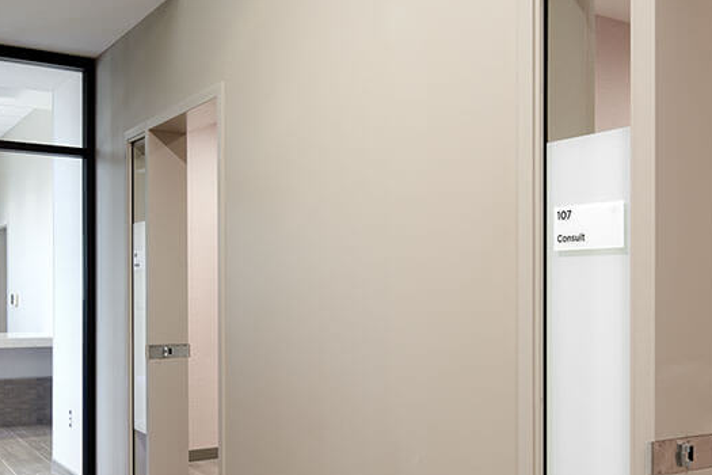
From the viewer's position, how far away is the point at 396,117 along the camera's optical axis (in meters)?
2.48

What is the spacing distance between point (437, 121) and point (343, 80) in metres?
0.54

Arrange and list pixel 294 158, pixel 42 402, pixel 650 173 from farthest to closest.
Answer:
1. pixel 42 402
2. pixel 294 158
3. pixel 650 173

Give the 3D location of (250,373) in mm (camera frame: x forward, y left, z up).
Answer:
(3325, 402, -520)

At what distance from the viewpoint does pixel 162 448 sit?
426cm

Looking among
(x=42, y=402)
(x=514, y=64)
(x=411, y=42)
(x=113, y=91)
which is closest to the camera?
(x=514, y=64)

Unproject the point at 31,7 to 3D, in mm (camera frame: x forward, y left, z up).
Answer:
(4368, 1552, 1086)

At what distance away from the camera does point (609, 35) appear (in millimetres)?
4560

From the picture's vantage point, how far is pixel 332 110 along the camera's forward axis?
280 cm

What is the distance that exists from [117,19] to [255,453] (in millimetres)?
2423

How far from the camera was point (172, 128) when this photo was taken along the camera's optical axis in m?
4.31

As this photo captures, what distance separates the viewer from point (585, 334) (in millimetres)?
1840

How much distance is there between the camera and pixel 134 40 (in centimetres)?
466

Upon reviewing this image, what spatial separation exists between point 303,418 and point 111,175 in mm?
2541

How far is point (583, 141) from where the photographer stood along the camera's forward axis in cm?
189

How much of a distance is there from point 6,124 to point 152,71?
266cm

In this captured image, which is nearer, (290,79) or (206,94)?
(290,79)

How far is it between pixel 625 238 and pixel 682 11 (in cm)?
44

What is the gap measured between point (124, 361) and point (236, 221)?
1597mm

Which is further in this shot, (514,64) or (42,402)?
(42,402)

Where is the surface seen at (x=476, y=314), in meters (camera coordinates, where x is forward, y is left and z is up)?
(2.12, -0.29, -0.19)

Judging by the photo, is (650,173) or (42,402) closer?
(650,173)

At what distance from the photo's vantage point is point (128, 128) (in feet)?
15.4
